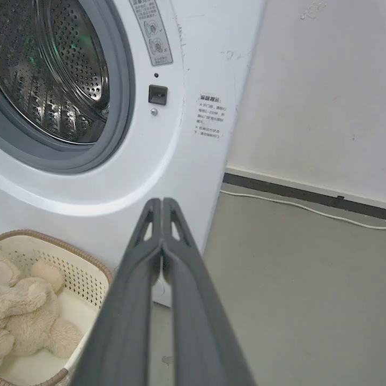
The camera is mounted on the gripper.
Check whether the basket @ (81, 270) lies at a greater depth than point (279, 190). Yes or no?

no

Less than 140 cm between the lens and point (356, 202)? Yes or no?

yes

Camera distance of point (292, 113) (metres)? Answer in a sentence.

From where the picture was taken, point (292, 113) is about 0.826 m away.

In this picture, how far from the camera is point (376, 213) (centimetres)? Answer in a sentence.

Relative to the camera, point (376, 213) sits at a depth of 92.3 cm.

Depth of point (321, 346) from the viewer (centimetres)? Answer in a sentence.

In camera coordinates, point (321, 346) has a depth of 61.3 cm.

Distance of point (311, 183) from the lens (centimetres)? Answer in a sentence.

In this image, the depth of point (311, 183) is roughly 92.4 cm.

